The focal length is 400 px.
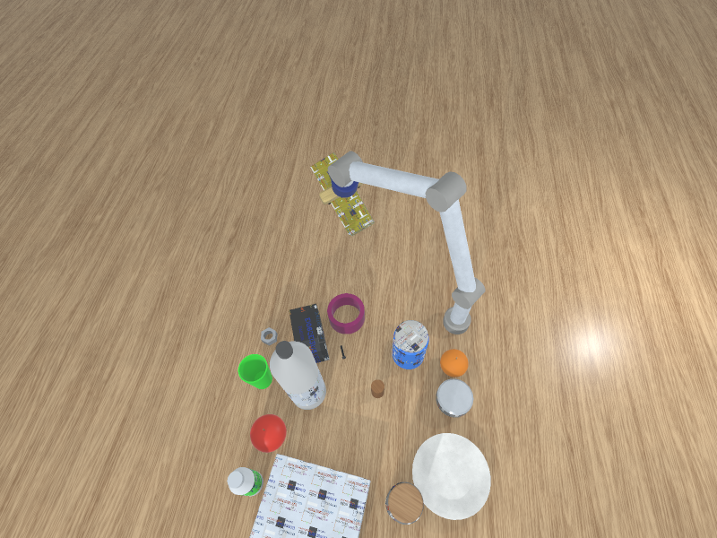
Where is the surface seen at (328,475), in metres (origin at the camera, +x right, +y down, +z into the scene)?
(-0.064, 0.438, 0.849)

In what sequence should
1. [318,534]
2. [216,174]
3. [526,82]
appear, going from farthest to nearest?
[526,82]
[216,174]
[318,534]

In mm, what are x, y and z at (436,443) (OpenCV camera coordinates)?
(177, 398, 915)

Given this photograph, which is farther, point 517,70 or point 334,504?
point 517,70

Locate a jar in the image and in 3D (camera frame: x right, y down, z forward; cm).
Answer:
(410, 344), at (11.8, 17.3, 91.3)

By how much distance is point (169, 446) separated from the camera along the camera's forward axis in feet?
3.112

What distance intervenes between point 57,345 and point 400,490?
0.985 meters

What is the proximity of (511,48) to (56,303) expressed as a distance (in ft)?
6.357

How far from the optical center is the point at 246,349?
1.066 m

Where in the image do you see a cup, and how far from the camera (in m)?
(254, 371), 1.013 m

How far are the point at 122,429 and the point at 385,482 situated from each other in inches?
25.45

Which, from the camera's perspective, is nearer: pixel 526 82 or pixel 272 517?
pixel 272 517

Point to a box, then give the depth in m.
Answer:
[309,331], 1.001 m

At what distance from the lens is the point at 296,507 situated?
821 millimetres

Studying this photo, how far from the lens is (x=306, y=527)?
0.802 m

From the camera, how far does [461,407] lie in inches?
36.72

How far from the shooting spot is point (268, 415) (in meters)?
0.917

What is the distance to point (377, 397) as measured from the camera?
97.9 centimetres

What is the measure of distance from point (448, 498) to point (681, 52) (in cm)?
196.7

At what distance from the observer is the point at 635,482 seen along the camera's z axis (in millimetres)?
870
